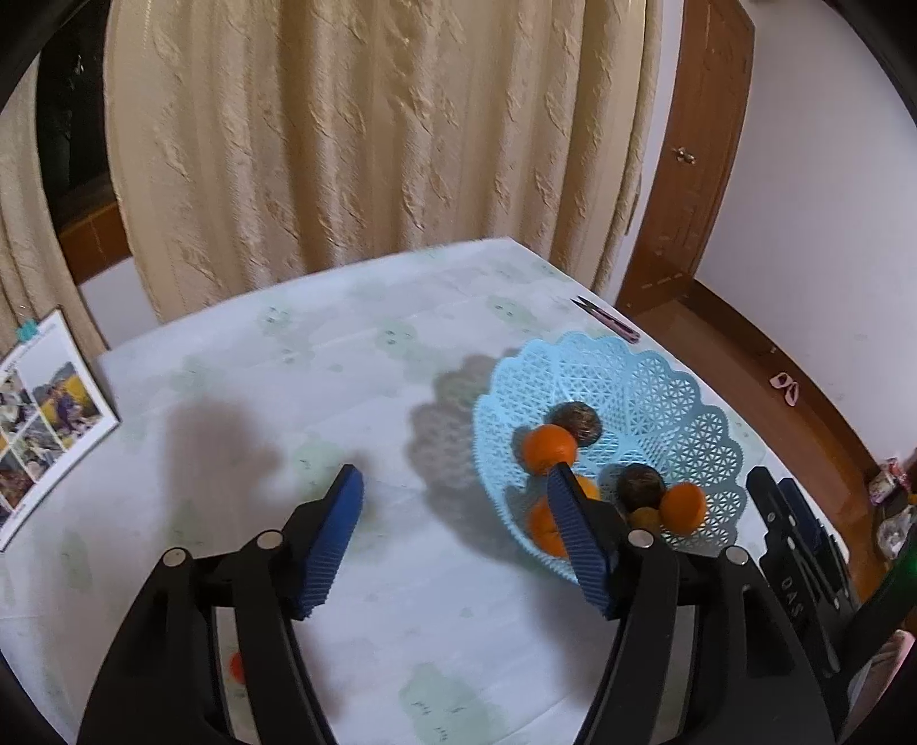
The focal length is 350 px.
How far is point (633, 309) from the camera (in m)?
1.710
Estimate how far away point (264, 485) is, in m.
0.227
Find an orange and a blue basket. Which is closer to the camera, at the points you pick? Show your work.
Orange: pixel (549, 446), depth: about 22.9 cm
Blue basket: pixel (654, 417), depth: about 27.5 cm
Comparison: 22.9 < 27.5
Closer: orange
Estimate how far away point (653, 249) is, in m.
1.434
